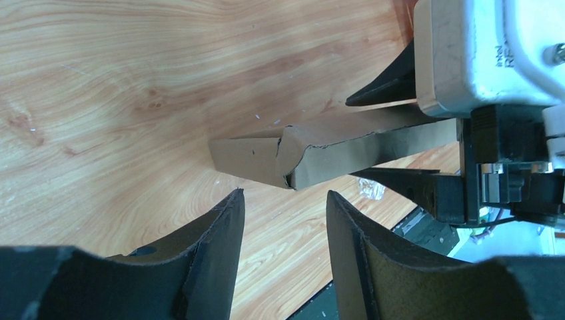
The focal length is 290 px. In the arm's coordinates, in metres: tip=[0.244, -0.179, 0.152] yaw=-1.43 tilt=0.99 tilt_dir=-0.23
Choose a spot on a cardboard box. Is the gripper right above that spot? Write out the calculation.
Cardboard box: pixel (295, 156)
Where the gripper would land: (209, 180)
Offset right in the picture ≈ 0.011 m
Offset up in the picture ≈ 0.021 m
Picture right, in the arm's axes = (cos(yaw), sin(yaw)) = (cos(-1.43), sin(-1.43)) = (0.140, -0.990)
Picture up, in the arm's axes = (-sin(yaw), cos(yaw)) = (0.990, 0.140)
Move = offset right × picture right + offset up × picture up = 0.011 × (0.140, -0.990) + 0.021 × (0.990, 0.140) = (0.022, -0.008) m
New position = tip + move = (0.244, -0.179) + (0.022, -0.008) = (0.266, -0.187) m
Distance to move = √(0.022² + (-0.008)²) = 0.023 m
Lined up (within 0.02 m)? 0.023 ≥ 0.02, so no
